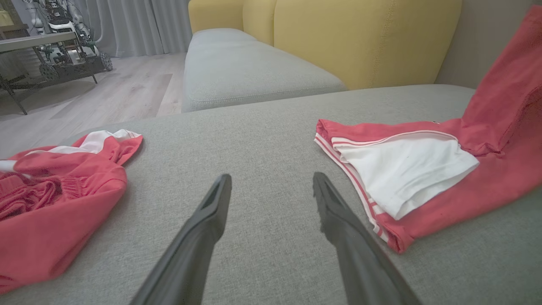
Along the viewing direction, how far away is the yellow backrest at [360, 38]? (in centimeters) ~66.5 cm
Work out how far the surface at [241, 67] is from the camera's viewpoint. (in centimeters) ~73.8 cm
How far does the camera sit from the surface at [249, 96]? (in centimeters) ~61.1 cm
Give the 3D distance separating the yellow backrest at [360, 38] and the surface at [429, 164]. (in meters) ~0.620 m
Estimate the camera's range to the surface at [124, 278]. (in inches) ~6.4 in
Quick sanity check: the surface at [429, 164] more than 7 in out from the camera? yes
